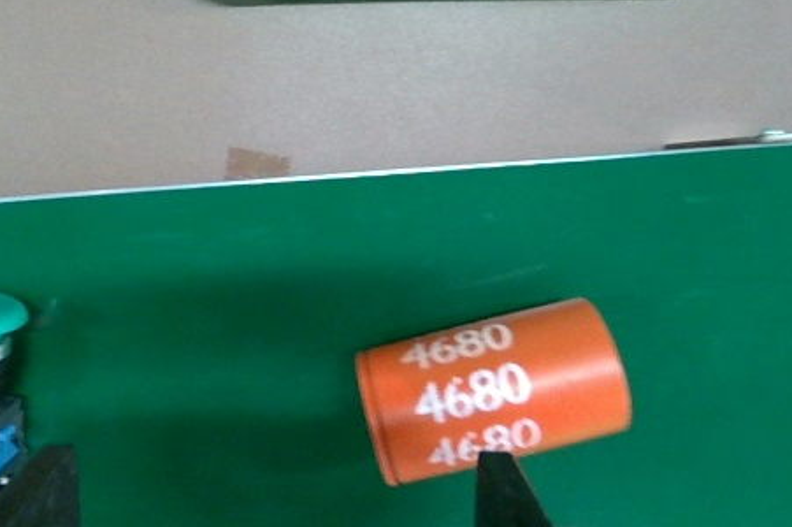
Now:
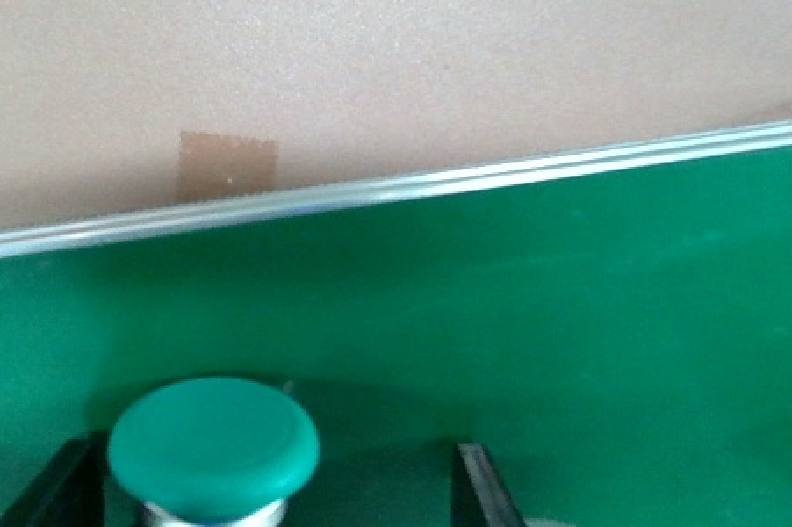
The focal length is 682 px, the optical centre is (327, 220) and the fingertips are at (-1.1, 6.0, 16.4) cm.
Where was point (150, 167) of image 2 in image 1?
[206, 169]
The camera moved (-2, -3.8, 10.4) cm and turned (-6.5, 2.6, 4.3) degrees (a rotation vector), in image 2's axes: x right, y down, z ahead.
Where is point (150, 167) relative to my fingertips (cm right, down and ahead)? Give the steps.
In image 1: (206, 169)
Lens distortion: small
With the camera's turn undone = (206, 169) rotated by (6.5, -2.6, -4.3) degrees = (165, 100)
Parallax in y = 100 − 167 = -67 px
Pixels from centre = 100 − 220 = -120 px
Depth = (focal length × move down − pixels from centre × move ahead) ÷ parallax = (682 × (-3.8) − (-120) × 10.4) ÷ (-67) = (-2591.6 − (-1248)) ÷ (-67) = -1343.6 ÷ (-67) = 20.1 cm
Right of the camera = (x − centre x) × depth ÷ focal length = (150 − 327) × 20.1 ÷ 682 = -5.2 cm
Down from the camera = (y − centre y) × depth ÷ focal length = (167 − 220) × 20.1 ÷ 682 = -1.6 cm
Offset = (right, down, depth) − fingertips = (-5.2, -1.6, 20.1) − (-1.1, 6.0, 16.4) = (-4.1, -7.6, 3.7) cm
Between the fingers? no
